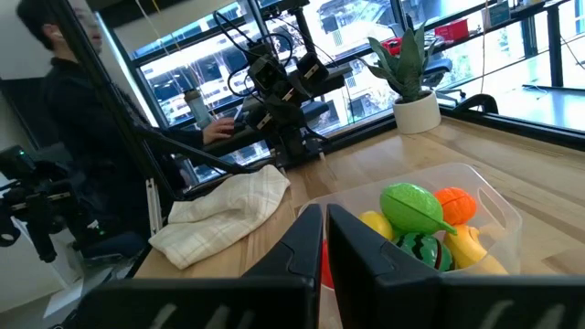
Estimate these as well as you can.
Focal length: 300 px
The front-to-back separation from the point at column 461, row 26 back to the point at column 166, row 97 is 3.7 feet.
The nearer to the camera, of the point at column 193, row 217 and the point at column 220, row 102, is the point at column 193, row 217.
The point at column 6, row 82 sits 8.1 feet from the camera.
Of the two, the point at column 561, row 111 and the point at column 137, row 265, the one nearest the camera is the point at column 137, row 265.
